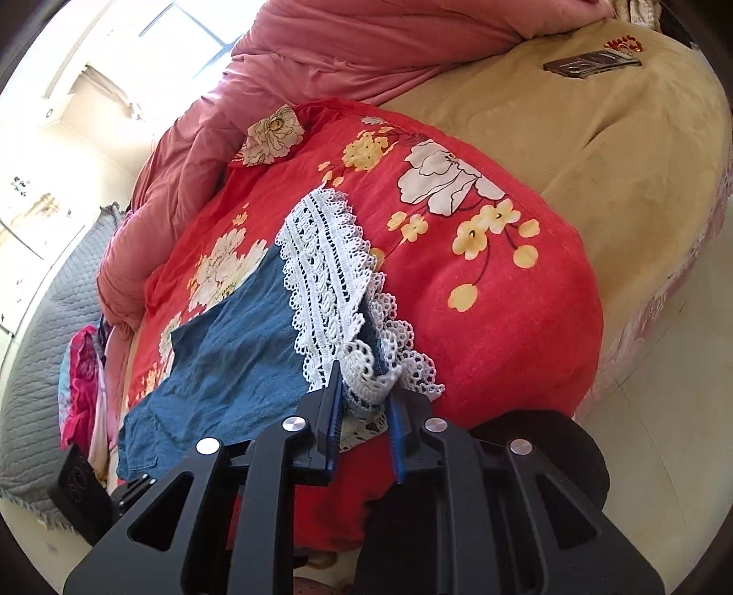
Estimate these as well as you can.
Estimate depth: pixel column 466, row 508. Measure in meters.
Approx. 0.047m.

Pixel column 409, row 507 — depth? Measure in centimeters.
Approx. 10.8cm.

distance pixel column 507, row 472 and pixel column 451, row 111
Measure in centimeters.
Approx. 32.6cm.

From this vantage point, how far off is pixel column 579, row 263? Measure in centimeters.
Approx. 10.0cm.

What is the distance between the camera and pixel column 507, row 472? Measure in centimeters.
Approx. 6.2cm.

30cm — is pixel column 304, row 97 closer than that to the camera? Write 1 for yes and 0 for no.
0

